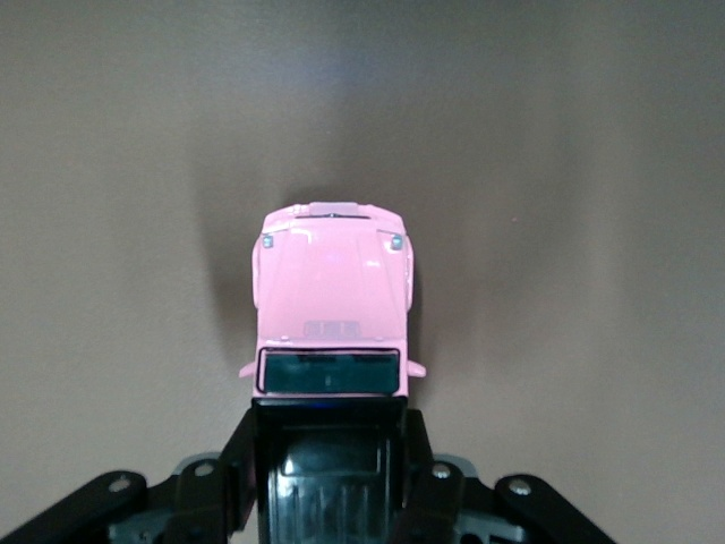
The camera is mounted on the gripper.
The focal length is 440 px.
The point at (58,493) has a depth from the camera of nineteen centimetres.
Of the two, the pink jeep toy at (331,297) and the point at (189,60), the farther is the point at (189,60).
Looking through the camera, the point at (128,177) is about sixteen centimetres away.
